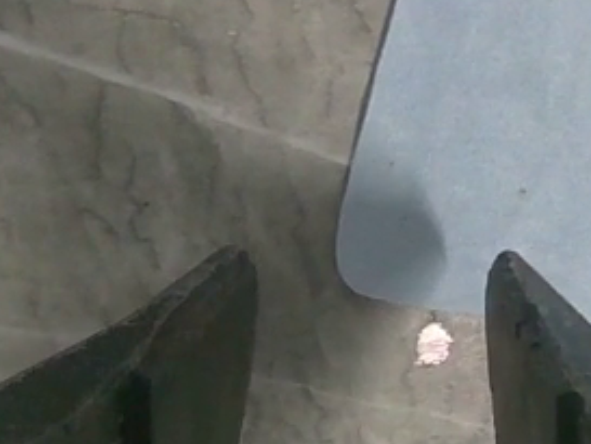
Where along the depth axis is the spot at 109,282, counting from the camera?
Answer:
The spot at 109,282 sits about 15.3 cm away.
I'd like to know the distance between the spot at 464,122 and the spot at 496,109.
Answer:
0.6 cm
Judging by depth only, is the spot at 587,427 nearer to the viewer than the spot at 390,35? Answer yes or no.
Answer:
Yes
what is distance of the spot at 496,109 to the camera
Answer:
That's 15.9 cm.
Does the spot at 81,250 sit beyond the 30 cm mark from the camera? Answer yes or no.
Answer:
No
At what distance from the camera does the spot at 369,120 appear?
Answer:
Roughly 15.5 cm.
